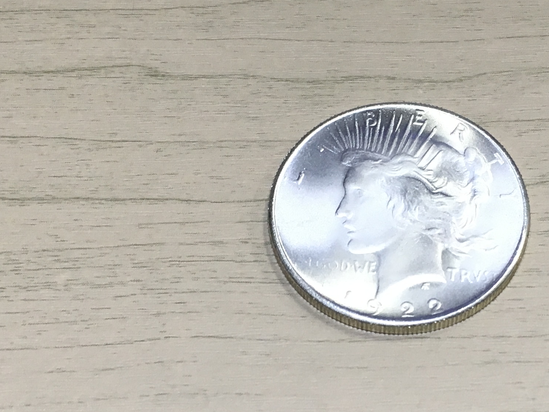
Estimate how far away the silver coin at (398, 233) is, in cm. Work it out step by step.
Opposite edges: (268, 217), (529, 217)
Actual span ≈ 3.8 cm
Span in the image = 529 - 268 = 261 px
Focal length ≈ 1240 px
Distance = focal length · actual span / span in the image = 1240 · 3.8 / 261 = 18.1 cm
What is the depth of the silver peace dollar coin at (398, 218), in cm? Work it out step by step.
Opposite edges: (269, 218), (528, 218)
Actual span ≈ 3.8 cm
Span in the image = 528 - 269 = 259 px
Distance = focal length · actual span / span in the image = 1240 · 3.8 / 259 = 18.2 cm
